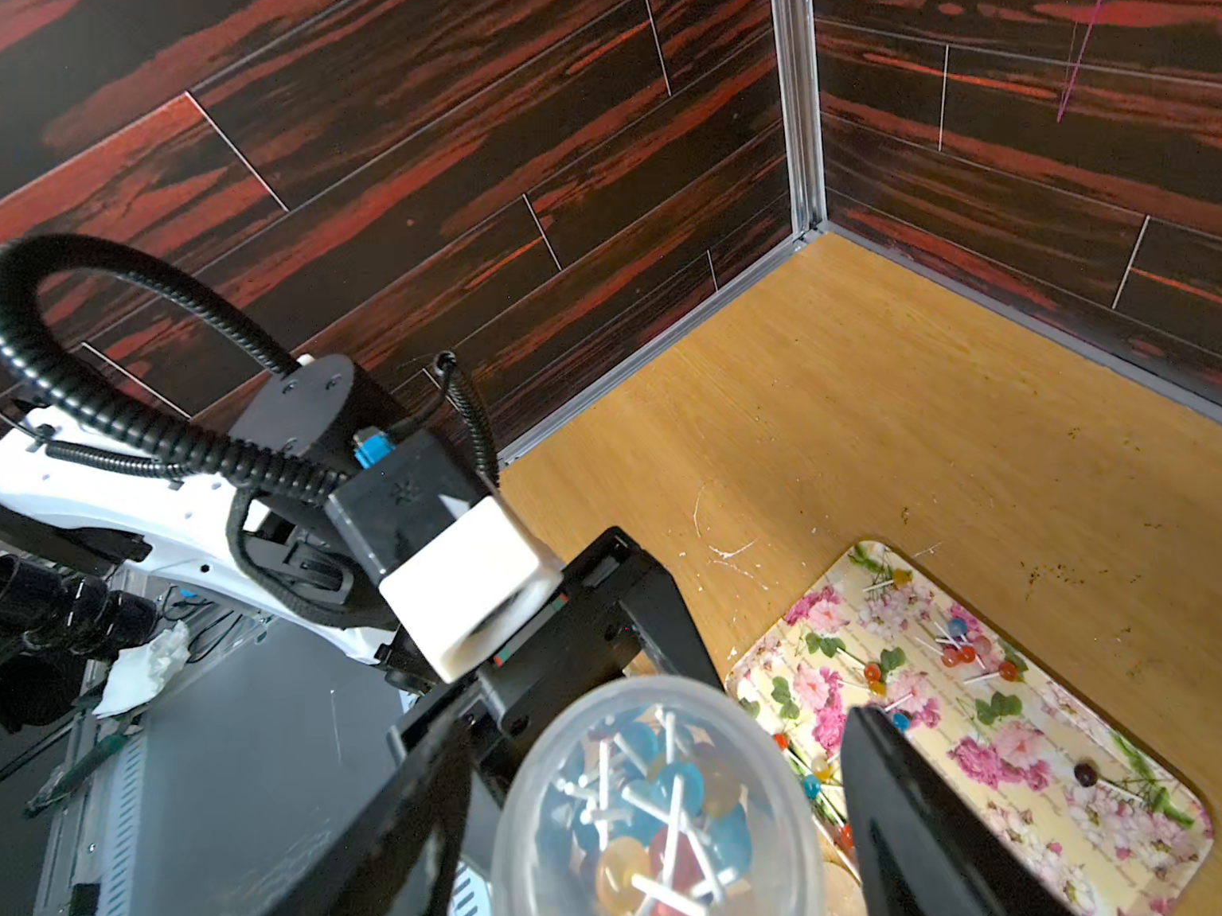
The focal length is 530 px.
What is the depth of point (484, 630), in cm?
12.4
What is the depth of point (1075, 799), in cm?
39.1
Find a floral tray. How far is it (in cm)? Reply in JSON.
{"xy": [867, 645], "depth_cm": 49.3}
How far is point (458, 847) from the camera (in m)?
0.093
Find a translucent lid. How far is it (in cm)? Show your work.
Position in the image: (739, 841)
Endpoints: (508, 797), (805, 797)
Size in pixels = 805 - 508 = 297 px
Physical size ≈ 5.1 cm
Depth = focal length * physical size / size in pixels = 530 * 5.1 / 297 = 9.1 cm
